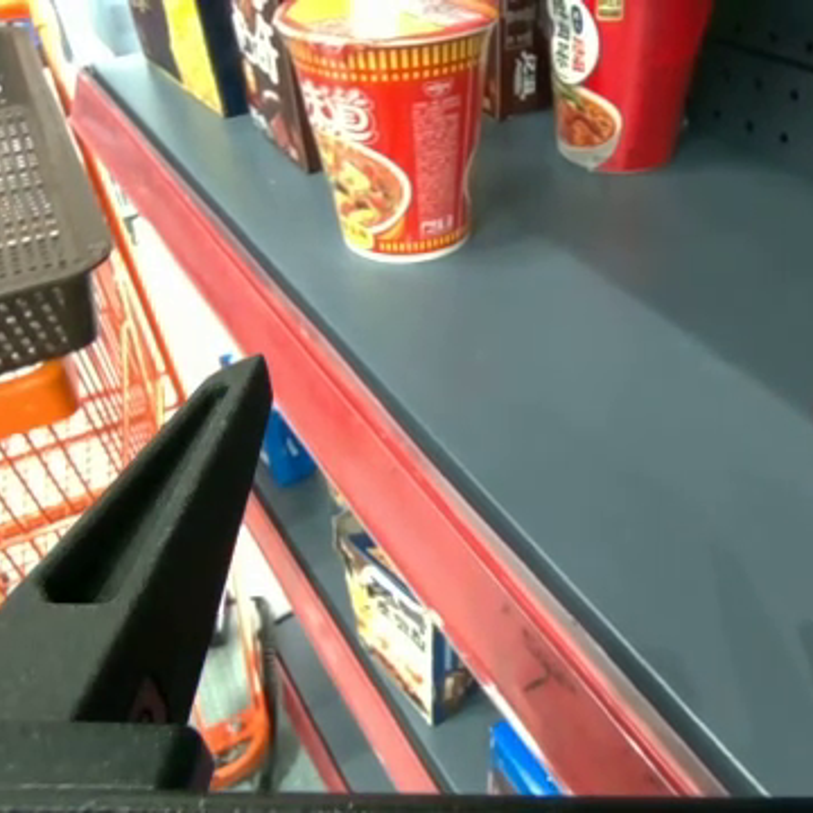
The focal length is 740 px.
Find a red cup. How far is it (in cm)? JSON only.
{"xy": [624, 82], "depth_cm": 41.2}
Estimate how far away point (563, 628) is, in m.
0.22
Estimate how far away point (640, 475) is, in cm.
28.3
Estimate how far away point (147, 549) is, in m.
0.09
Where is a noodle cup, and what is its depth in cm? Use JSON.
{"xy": [391, 125], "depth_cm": 32.7}
